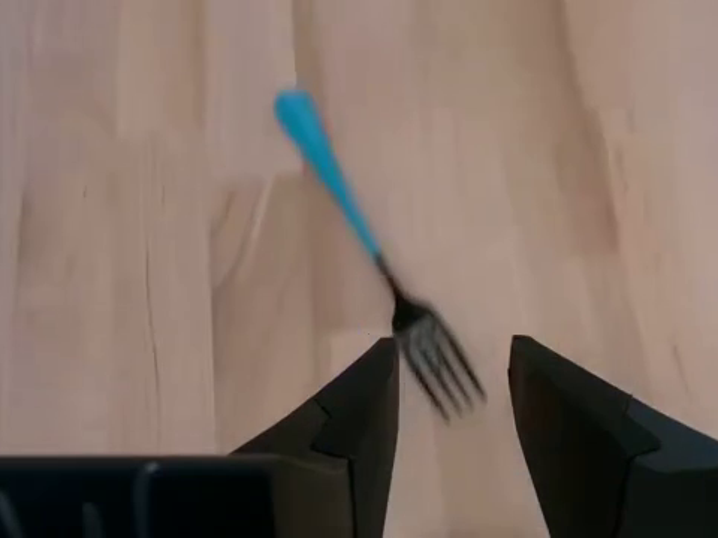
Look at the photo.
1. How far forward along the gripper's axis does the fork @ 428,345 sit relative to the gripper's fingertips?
3.4 in.
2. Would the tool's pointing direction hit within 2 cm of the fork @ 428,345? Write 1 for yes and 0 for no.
0
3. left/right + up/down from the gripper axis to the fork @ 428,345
0.2 in left; 1.8 in down.
